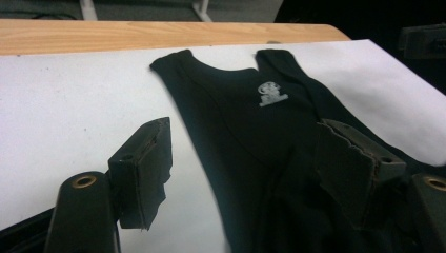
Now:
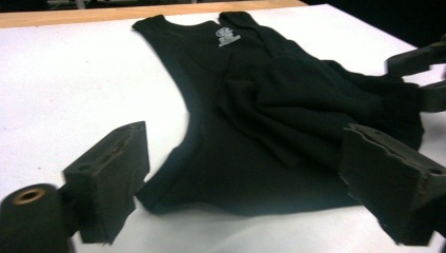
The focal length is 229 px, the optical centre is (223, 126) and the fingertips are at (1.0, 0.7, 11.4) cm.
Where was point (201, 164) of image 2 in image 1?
out of view
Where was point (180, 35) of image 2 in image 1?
[211, 85]
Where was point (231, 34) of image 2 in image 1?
[277, 92]
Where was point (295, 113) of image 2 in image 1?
out of view
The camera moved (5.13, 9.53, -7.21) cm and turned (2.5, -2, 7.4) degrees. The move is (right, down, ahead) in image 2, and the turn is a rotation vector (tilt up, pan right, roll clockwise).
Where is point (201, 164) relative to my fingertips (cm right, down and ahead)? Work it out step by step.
Match in image 1: out of view, so can't triangulate
Depth: about 17.8 cm
Right of the camera = (x - centre x) * depth / focal length = (201 - 223) * 17.8 / 229 = -1.7 cm
Down from the camera = (y - centre y) * depth / focal length = (164 - 126) * 17.8 / 229 = 3.0 cm
Offset = (right, down, depth) - fingertips = (-1.7, 3.0, 17.8) - (1.0, 0.7, 11.4) = (-2.7, 2.3, 6.4) cm
Would closing now pinch that exact spot? no
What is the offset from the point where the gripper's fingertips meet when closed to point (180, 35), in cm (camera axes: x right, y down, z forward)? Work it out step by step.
Match in image 1: (211, 85)
Lens distortion: small
With the camera's turn undone = (211, 85) rotated by (-2.5, 2, -7.4) degrees = (215, 97)
Disparity in y = 97 - 35 = 62 px
Pixels from centre = 97 - 126 = -29 px
Depth = (focal length * move down - pixels from centre * move ahead) / disparity = (229 * 9.53 - (-29) * (-7.21)) / 62 = (2182.37 - 209.09) / 62 = 1973.28 / 62 = 31.8 cm
Right of the camera = (x - centre x) * depth / focal length = (180 - 223) * 31.8 / 229 = -6.0 cm
Down from the camera = (y - centre y) * depth / focal length = (35 - 126) * 31.8 / 229 = -12.6 cm
Offset = (right, down, depth) - fingertips = (-6.0, -12.6, 31.8) - (1.0, 0.7, 11.4) = (-7.0, -13.3, 20.4) cm
Would closing now pinch that exact spot? no
